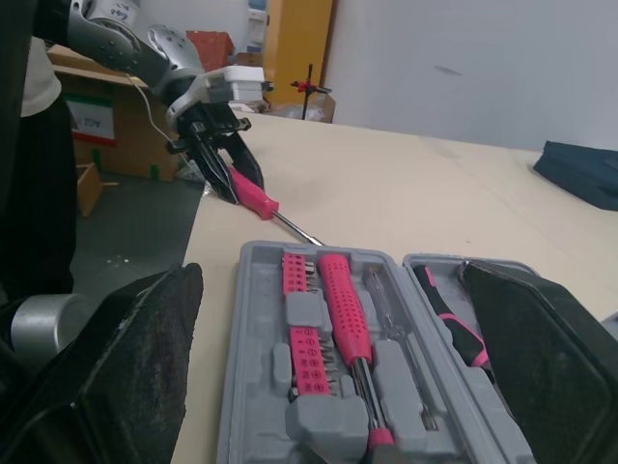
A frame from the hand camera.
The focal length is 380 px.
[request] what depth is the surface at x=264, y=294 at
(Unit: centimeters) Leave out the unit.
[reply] 25.8
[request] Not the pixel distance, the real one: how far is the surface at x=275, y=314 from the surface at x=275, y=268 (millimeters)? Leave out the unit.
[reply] 53
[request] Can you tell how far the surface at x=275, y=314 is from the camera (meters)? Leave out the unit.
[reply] 0.239
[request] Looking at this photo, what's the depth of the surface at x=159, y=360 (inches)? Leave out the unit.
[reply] 2.8
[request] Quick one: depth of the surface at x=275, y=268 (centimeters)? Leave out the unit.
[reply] 28.6
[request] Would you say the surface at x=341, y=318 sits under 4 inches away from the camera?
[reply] no
